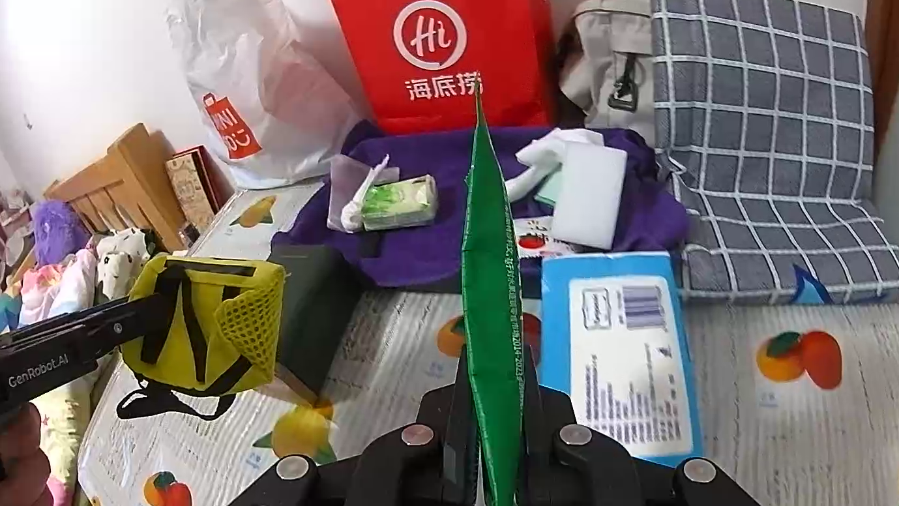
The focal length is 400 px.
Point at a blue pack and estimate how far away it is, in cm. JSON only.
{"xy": [623, 343], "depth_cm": 21.7}
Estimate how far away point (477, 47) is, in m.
0.391
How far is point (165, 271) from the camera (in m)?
0.169
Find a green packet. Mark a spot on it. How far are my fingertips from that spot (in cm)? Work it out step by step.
Where the fingertips would meet: at (499, 364), depth ≈ 12.9 cm
Green packet: at (491, 306), depth ≈ 8.4 cm
Ahead = object depth - fingertip depth = 8.4 - 12.9 = -4.5 cm
Right of the fingertips ≈ -0.2 cm
Down from the fingertips ≈ -2.5 cm
Total distance = sqrt(ahead^2 + right^2 + down^2) = sqrt((-4.5)^2 + (-0.2)^2 + (-2.5)^2) = 5.2 cm
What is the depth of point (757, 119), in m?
0.309
